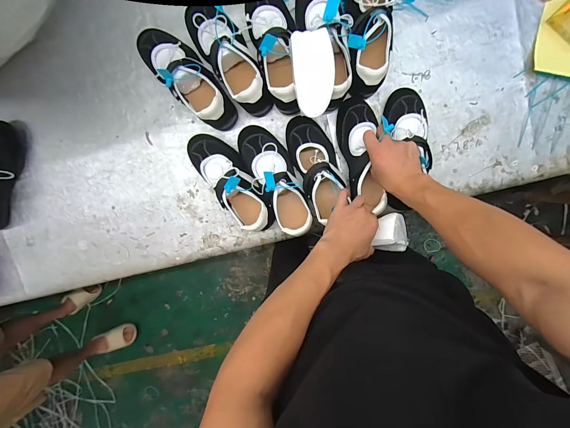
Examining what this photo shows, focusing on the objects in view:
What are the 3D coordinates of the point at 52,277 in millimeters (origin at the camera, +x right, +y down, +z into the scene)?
(-584, 159, 704)

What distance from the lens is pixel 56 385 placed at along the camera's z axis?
5.215ft

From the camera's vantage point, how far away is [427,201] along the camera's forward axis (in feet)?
1.42

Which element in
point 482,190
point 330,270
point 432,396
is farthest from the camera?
point 482,190

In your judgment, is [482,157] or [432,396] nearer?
[432,396]

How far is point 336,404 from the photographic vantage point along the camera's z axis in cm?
22.9

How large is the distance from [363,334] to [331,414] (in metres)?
0.09

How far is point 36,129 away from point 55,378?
1.57 m

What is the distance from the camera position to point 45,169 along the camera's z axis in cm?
64.4

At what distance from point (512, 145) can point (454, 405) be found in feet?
2.01

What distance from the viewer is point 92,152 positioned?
0.64 m

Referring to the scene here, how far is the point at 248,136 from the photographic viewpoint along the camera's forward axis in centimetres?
57.3

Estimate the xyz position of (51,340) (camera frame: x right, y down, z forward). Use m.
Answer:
(-1.266, 0.685, 1.523)

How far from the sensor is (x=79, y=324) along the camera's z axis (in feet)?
4.93

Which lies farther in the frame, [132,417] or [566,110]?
[132,417]

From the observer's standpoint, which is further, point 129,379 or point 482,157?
point 129,379

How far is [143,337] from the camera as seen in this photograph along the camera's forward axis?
1.52 m

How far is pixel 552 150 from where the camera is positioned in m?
0.62

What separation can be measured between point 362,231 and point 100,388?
1908mm

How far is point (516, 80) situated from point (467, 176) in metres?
0.22

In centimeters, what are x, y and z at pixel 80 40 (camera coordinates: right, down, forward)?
(-44.0, -37.2, 60.2)

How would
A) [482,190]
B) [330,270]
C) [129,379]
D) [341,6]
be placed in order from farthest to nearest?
[129,379] → [482,190] → [341,6] → [330,270]

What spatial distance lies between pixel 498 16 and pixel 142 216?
878 millimetres
